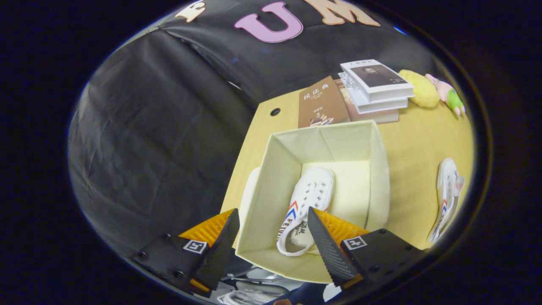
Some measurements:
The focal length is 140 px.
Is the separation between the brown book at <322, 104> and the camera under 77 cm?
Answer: Yes
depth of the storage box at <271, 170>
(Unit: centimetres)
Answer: 27.3 cm
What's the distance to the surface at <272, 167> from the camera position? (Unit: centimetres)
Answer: 27.7 cm
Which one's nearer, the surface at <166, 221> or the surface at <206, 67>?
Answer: The surface at <166, 221>
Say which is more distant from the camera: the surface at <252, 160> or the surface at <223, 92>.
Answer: The surface at <223, 92>
